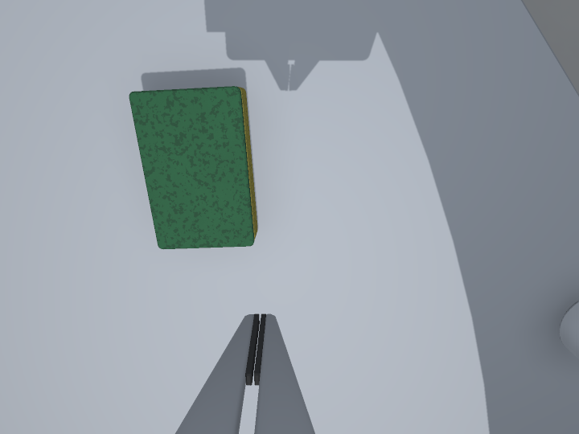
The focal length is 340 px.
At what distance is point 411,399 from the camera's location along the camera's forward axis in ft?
1.10

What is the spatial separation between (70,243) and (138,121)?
0.14 metres

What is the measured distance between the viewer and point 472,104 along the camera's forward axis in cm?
24.3

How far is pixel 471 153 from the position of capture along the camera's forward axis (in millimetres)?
254

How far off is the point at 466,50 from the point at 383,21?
6.1 cm

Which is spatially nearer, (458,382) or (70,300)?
(70,300)

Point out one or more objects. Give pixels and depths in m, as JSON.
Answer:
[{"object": "sponge", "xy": [197, 165], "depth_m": 0.233}]

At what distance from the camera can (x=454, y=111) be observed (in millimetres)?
245

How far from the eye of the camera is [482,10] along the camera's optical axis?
8.79 inches

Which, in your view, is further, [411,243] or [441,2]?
[411,243]

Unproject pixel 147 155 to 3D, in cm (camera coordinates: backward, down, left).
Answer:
(-23.1, -4.2, 9.8)

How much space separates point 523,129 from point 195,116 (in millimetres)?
236

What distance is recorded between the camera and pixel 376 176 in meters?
0.26

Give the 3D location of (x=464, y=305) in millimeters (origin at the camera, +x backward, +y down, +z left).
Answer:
(-298, 78, -155)

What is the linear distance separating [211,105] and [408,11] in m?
0.14

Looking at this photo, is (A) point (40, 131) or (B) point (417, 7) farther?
(A) point (40, 131)

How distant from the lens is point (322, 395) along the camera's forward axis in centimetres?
33.7

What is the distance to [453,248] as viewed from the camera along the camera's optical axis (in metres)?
0.28
